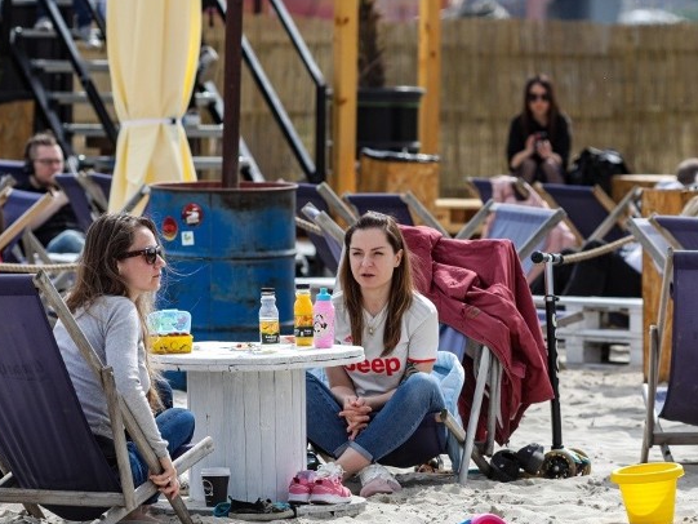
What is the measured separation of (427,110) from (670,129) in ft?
24.4

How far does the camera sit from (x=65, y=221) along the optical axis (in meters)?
20.7

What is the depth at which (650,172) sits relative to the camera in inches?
1422

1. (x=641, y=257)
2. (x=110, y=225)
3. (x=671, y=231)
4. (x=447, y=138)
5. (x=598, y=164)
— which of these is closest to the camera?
(x=110, y=225)

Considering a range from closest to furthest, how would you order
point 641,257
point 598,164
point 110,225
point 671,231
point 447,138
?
point 110,225, point 671,231, point 641,257, point 598,164, point 447,138

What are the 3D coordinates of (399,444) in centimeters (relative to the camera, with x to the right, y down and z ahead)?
(16, 56, 1145)

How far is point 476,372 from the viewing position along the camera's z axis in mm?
12105

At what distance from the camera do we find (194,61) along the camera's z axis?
56.1ft

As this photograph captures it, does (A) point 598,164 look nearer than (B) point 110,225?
No

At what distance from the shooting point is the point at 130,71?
16827 mm

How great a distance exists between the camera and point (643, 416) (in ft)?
48.6

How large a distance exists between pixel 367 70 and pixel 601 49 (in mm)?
8062

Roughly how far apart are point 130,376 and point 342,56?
15.7m

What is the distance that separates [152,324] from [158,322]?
0.02m

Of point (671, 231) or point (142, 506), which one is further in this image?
point (671, 231)

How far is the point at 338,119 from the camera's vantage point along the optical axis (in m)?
25.6

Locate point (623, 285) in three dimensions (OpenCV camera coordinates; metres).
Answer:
(1.39, 0.12, 18.74)

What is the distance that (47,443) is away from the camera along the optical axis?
32.5 feet

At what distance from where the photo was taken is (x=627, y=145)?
36.3 m

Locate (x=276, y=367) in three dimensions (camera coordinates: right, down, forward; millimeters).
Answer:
(-203, 295, 10388)

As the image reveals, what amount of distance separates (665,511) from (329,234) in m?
3.95

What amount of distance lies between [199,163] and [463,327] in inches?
436

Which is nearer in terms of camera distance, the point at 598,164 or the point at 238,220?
the point at 238,220
